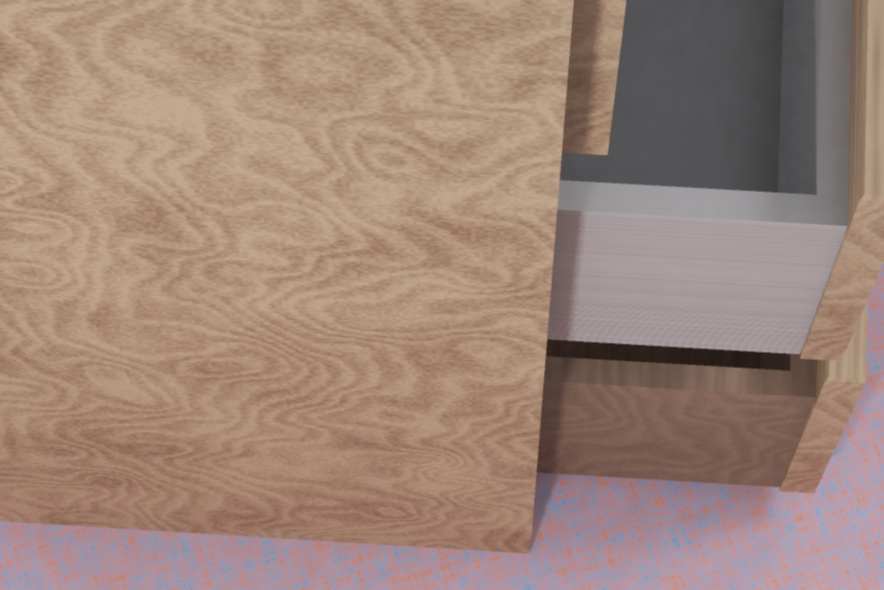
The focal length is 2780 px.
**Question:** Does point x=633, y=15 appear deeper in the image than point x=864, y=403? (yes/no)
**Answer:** no

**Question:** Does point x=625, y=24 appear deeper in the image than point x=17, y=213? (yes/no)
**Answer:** yes

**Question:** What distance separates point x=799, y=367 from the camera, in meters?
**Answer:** 0.856 m

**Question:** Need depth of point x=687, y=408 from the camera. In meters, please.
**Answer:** 0.874 m

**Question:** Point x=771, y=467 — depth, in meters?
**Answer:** 0.934 m

